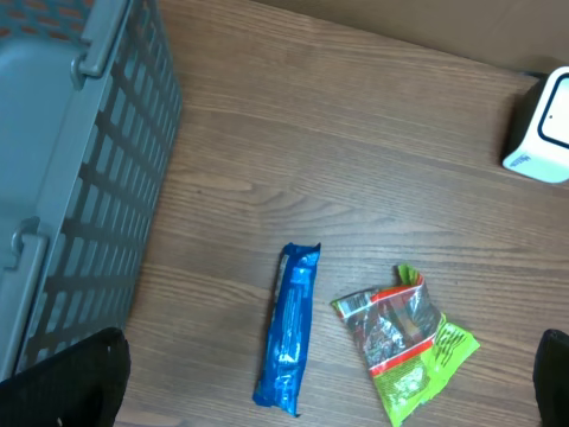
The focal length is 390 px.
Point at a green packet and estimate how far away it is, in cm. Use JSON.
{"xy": [415, 348], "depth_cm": 43.4}
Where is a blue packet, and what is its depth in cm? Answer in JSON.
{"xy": [279, 386], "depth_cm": 41.5}
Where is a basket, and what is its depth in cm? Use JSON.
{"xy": [52, 167], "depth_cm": 20.6}
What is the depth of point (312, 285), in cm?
43.9
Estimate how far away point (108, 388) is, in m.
0.087
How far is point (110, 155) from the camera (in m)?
0.276
